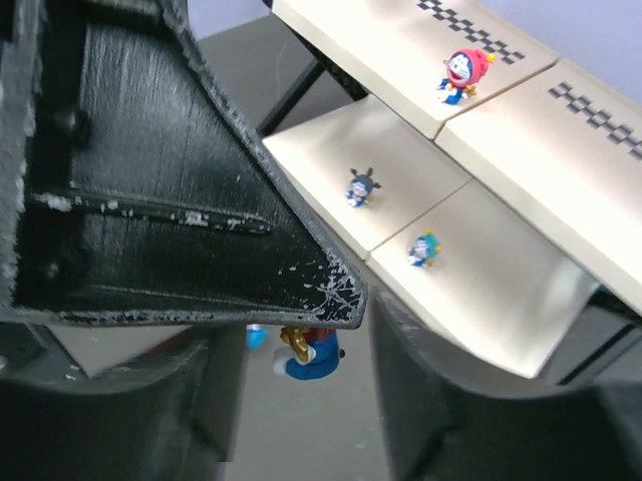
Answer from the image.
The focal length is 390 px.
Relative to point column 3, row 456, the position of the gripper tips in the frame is higher.
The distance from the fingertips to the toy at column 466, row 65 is 10 in.
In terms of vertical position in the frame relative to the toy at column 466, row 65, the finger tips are further down.
